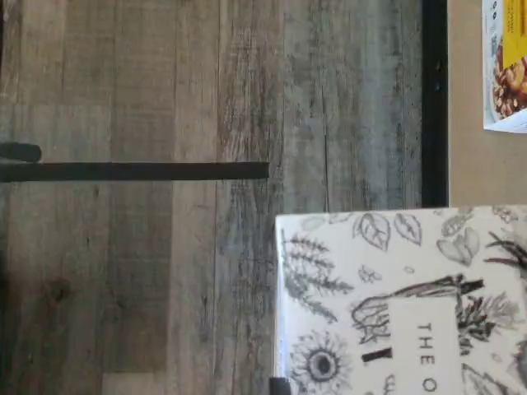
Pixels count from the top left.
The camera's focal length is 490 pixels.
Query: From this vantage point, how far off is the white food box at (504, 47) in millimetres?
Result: ~440 mm.
